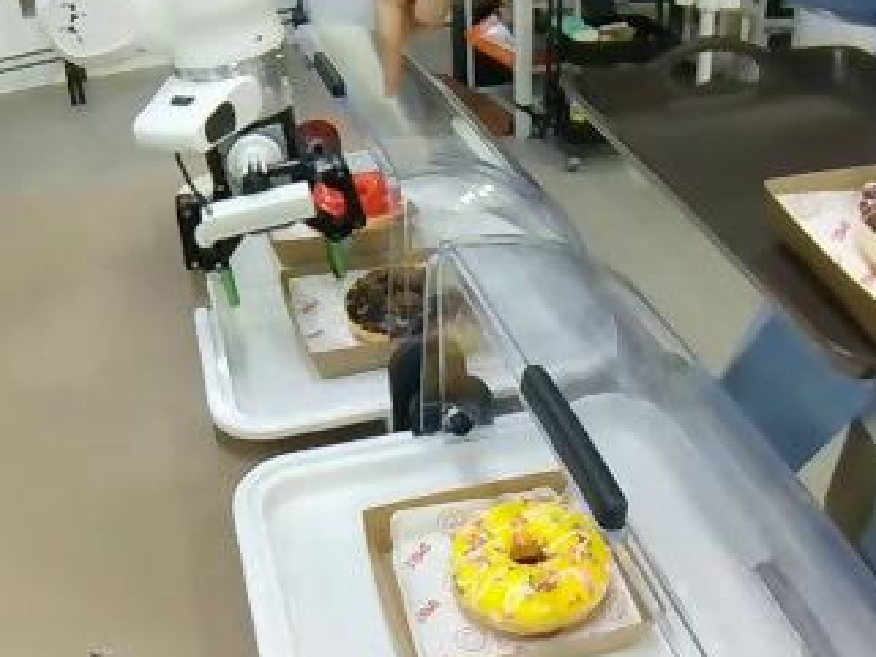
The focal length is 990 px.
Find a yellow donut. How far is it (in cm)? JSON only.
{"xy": [528, 562], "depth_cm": 56.4}
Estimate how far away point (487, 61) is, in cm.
363.8
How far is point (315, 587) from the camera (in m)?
0.589
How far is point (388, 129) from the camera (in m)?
0.770
